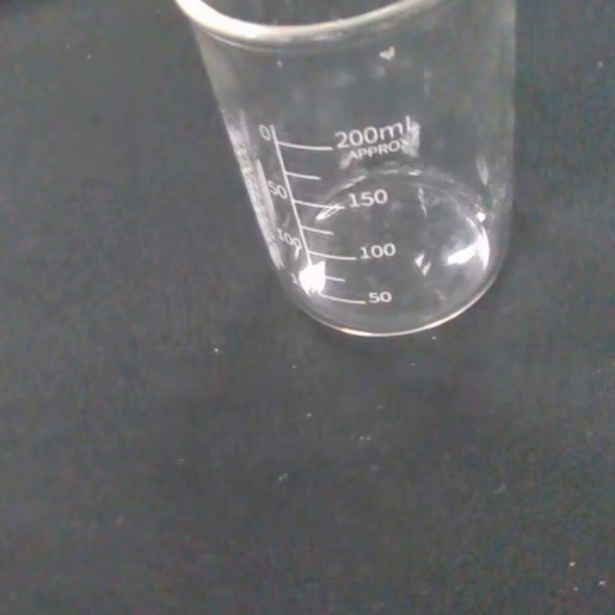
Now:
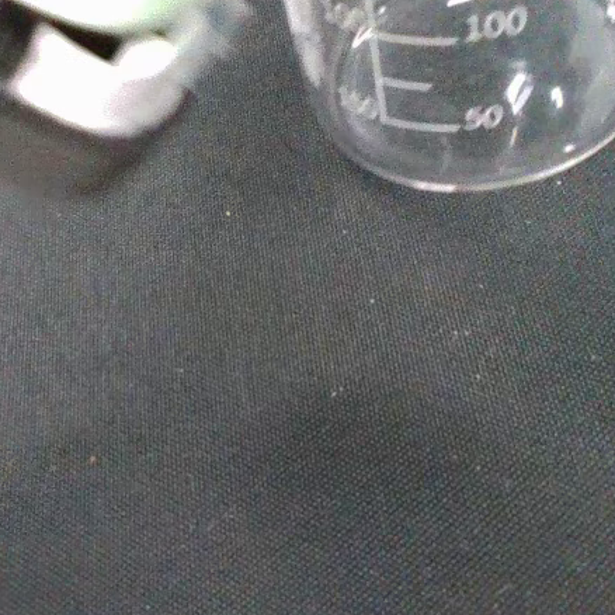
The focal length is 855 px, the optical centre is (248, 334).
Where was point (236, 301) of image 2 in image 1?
[219, 413]
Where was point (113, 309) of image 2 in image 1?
[136, 417]
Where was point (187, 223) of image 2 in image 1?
[188, 358]
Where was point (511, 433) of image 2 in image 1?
[394, 507]
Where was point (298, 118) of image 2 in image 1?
[267, 284]
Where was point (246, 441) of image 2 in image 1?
[221, 510]
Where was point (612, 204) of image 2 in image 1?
[471, 353]
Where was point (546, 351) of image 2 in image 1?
[420, 453]
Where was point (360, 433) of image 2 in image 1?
[296, 505]
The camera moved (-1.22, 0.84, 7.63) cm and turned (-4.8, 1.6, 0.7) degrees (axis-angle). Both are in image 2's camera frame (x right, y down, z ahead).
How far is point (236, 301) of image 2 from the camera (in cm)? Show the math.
Match in image 1: (219, 413)
Lens distortion: small
With the camera's turn undone = (219, 413) rotated by (4.8, -1.6, -0.7) degrees = (196, 342)
Disparity in y = 342 - 301 = 41 px
Pixels from centre = 342 - 334 = 8 px
Depth = (focal length * move down - pixels from centre * move ahead) / disparity = (855 * 0.84 - 8 * 7.63) / 41 = (718.2 - 61.04) / 41 = 657.16 / 41 = 16.0 cm
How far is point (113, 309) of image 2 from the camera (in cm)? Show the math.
Match in image 1: (136, 417)
Lens distortion: small
With the camera's turn undone = (136, 417) rotated by (4.8, -1.6, -0.7) degrees = (113, 347)
Disparity in y = 347 - 309 = 38 px
Pixels from centre = 347 - 334 = 13 px
Depth = (focal length * move down - pixels from centre * move ahead) / disparity = (855 * 0.84 - 13 * 7.63) / 38 = (718.2 - 99.19) / 38 = 619.01 / 38 = 16.3 cm
